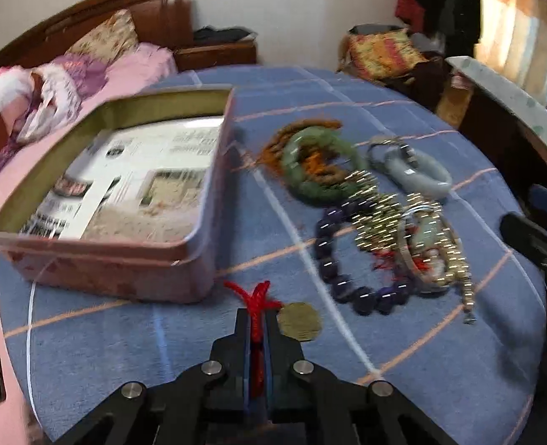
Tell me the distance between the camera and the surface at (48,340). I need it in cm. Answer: 9.2
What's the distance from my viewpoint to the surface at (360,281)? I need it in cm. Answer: 14.4
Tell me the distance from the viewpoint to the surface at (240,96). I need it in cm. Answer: 31.0
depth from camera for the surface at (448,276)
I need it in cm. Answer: 13.8
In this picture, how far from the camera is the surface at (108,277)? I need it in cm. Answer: 10.7
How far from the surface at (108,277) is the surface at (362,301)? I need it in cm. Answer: 13.3
